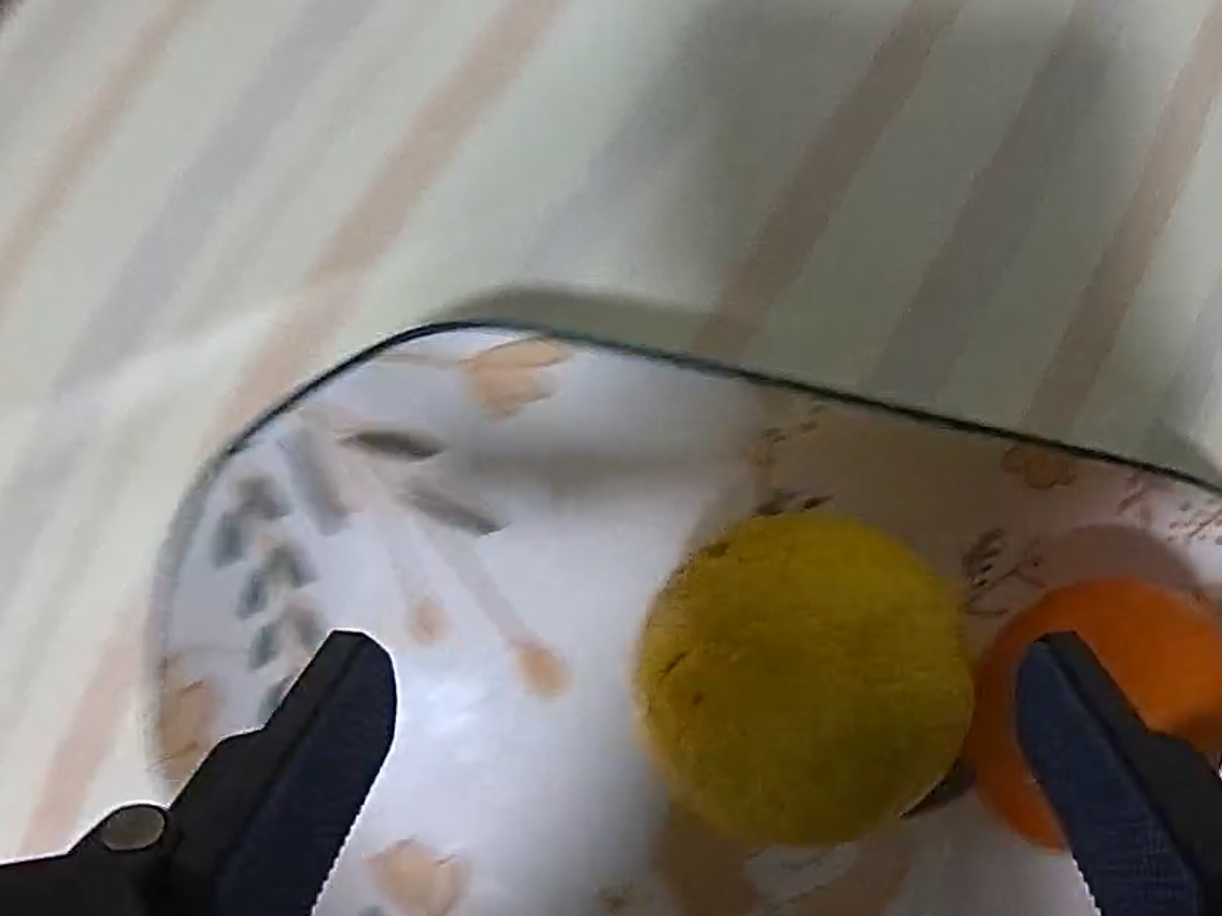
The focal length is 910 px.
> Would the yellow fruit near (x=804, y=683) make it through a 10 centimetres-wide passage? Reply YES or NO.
YES
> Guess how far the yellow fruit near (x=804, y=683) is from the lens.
13.9 centimetres
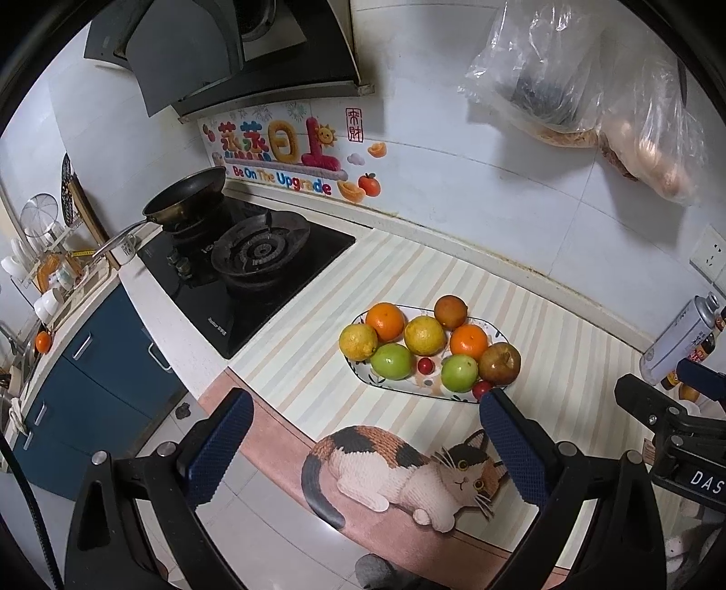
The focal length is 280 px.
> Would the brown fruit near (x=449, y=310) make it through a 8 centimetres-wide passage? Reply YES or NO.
YES
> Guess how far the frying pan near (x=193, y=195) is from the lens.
62.2 centimetres
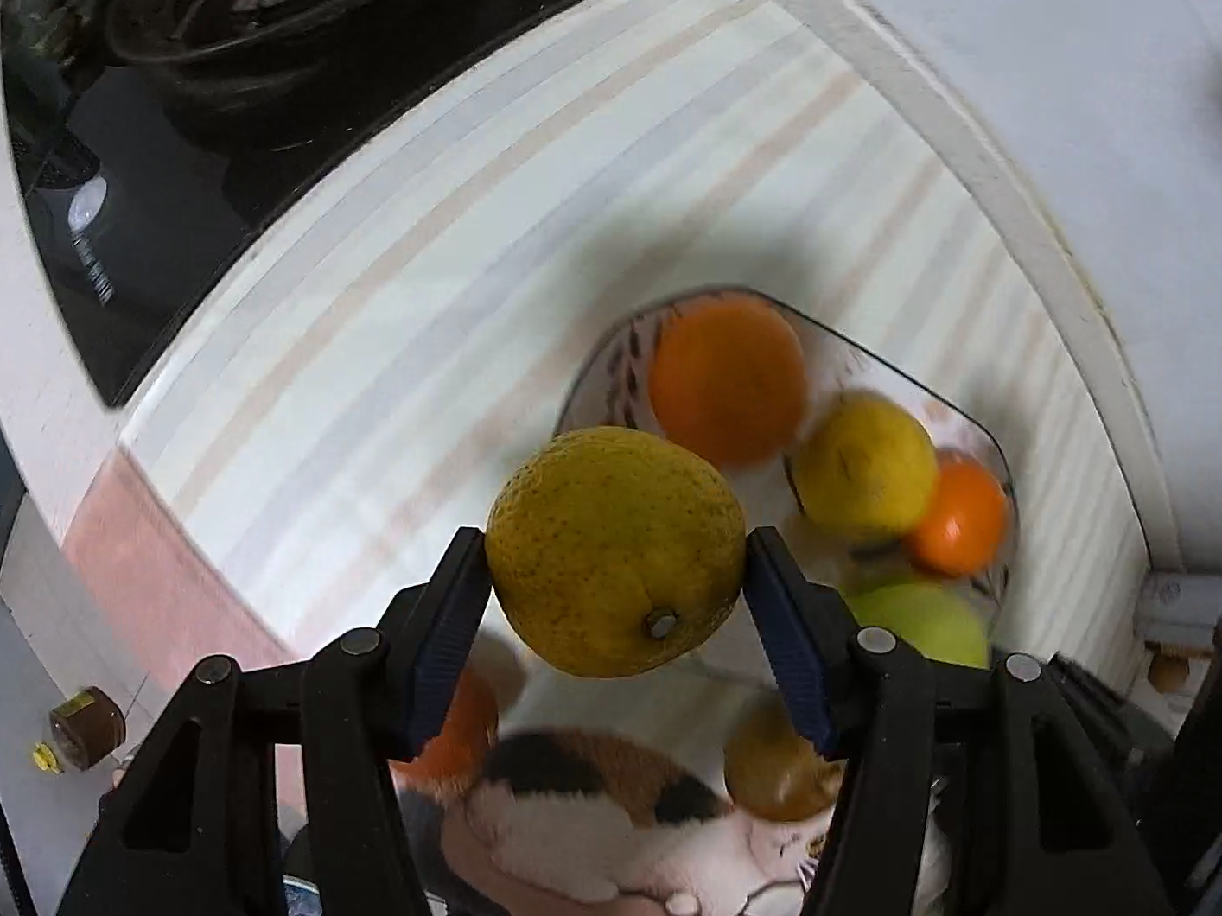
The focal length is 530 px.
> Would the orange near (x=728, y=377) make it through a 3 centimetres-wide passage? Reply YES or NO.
NO
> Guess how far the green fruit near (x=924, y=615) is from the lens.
12.5 centimetres
